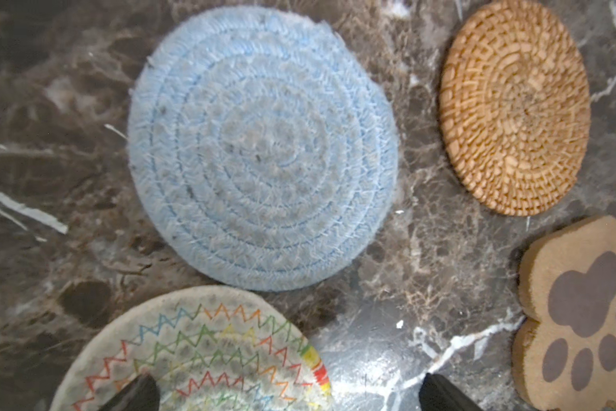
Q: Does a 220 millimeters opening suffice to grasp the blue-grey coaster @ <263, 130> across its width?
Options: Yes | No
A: Yes
